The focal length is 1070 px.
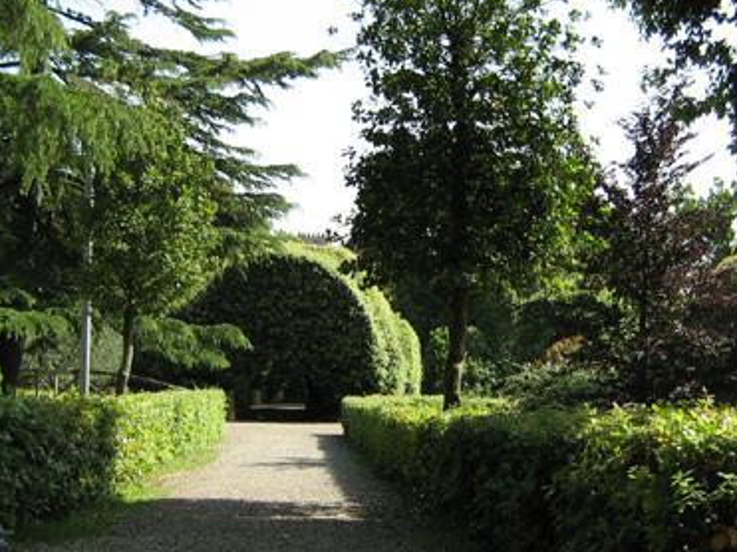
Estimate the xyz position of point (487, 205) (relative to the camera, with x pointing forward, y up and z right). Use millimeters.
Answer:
(12256, 803, 1358)

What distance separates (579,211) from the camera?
12935mm

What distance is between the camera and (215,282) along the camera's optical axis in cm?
2734

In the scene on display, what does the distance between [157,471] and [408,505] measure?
437 cm

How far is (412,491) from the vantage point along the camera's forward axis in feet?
40.5

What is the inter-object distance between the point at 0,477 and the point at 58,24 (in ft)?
17.2

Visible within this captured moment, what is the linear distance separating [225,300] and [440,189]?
636 inches

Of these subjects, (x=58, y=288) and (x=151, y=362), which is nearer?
(x=58, y=288)

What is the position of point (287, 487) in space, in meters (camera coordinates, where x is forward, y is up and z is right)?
(13.35, -2.67, -1.03)

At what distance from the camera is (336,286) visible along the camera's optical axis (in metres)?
27.4

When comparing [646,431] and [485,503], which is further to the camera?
[485,503]

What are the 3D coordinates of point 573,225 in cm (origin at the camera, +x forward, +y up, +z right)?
(1272, 60, 242)

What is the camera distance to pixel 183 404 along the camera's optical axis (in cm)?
1648

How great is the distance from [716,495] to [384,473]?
9.77m

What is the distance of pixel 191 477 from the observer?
1431cm

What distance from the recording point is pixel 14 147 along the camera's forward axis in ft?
37.6

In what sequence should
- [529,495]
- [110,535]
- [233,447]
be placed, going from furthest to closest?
[233,447] → [110,535] → [529,495]

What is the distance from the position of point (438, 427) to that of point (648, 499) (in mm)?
5408

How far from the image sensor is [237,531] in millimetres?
9565

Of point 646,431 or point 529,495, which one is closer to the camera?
point 646,431

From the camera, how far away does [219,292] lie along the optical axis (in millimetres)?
27698

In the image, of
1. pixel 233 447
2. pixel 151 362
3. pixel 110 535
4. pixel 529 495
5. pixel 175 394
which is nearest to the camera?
pixel 529 495

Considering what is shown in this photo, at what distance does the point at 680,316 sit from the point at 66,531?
848cm
